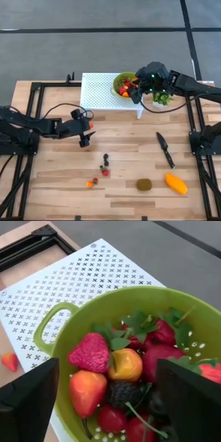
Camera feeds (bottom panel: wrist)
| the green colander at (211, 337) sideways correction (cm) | 9 right |
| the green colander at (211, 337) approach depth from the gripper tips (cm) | 6 |
